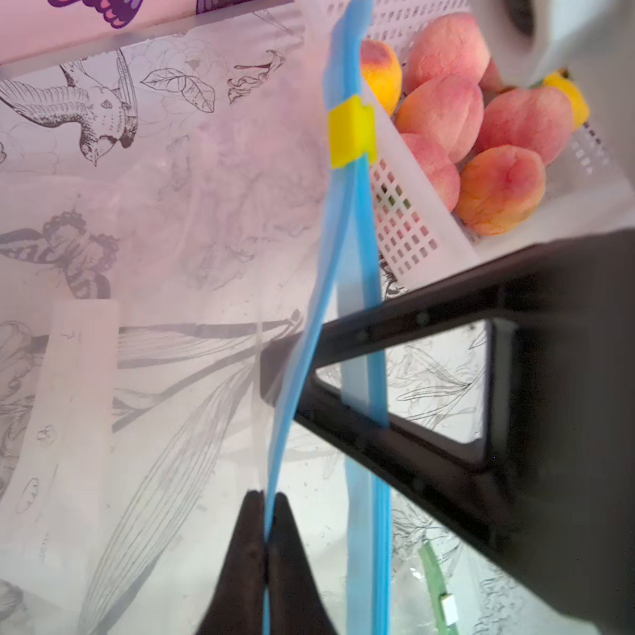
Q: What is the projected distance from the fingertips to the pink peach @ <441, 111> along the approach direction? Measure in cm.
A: About 26.4 centimeters.
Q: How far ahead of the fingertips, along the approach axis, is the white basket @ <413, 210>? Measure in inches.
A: Still 6.6 inches.
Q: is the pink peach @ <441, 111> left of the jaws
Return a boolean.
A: False
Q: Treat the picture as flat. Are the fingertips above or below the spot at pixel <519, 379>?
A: In the picture, the fingertips are below the spot at pixel <519, 379>.
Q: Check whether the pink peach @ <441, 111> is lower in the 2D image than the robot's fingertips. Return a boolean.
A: False.
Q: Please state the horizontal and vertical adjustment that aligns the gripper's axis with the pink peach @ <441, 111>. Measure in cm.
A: Move 14.2 centimeters to the right and 9.3 centimeters up.
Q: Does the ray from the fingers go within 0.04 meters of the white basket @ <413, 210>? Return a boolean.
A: False
